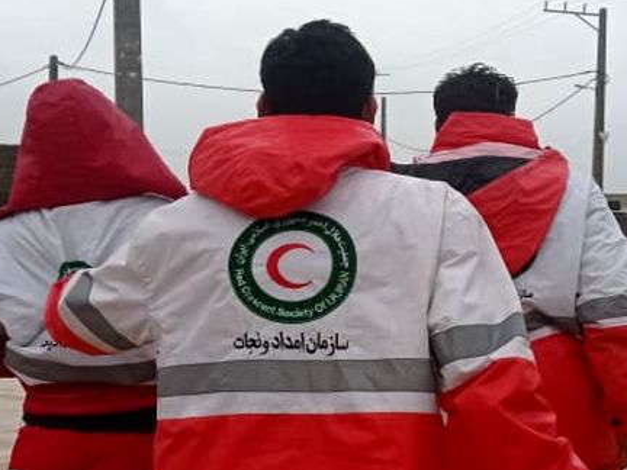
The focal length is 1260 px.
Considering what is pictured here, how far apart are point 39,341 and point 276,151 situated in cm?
117

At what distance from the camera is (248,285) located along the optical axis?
8.16ft

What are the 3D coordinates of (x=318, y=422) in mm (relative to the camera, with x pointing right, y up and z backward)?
(10, -358, -2391)

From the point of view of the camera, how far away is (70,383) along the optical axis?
3356 millimetres

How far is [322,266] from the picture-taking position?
246cm

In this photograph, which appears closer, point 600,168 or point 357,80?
point 357,80

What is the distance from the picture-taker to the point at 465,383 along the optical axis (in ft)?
7.85

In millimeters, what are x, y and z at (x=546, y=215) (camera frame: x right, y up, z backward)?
(682, 57, -3681)

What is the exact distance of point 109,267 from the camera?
104 inches

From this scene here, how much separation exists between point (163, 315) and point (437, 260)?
1.85 feet

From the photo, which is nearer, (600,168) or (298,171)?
(298,171)

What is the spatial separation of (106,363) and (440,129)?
4.18ft

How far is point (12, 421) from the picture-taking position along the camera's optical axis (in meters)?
6.91

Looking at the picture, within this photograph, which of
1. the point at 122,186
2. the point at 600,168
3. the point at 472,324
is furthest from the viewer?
the point at 600,168

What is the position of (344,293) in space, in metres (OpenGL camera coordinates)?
(0.06, -0.11, -2.45)

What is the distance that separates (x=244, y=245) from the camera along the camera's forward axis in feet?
8.21

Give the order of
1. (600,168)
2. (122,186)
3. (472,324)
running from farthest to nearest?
1. (600,168)
2. (122,186)
3. (472,324)

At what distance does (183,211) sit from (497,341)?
68 centimetres

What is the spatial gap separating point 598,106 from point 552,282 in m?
34.7

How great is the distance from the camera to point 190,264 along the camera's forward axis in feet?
8.34

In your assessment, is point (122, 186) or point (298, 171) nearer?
point (298, 171)

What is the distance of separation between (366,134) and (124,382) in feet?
3.69

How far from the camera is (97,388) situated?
3345 mm
